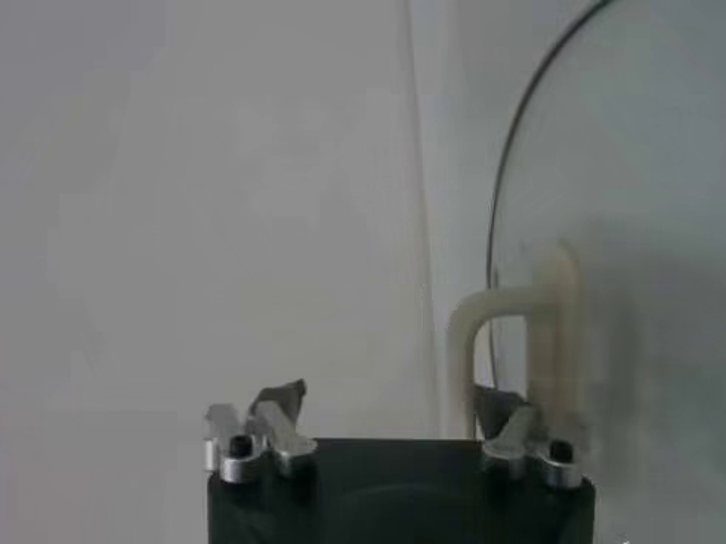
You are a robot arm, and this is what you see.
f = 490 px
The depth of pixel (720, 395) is 5 inches.
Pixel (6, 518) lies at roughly 22 inches from the camera.
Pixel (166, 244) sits 20 inches from the camera.
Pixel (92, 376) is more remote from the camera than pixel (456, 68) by 7 inches.
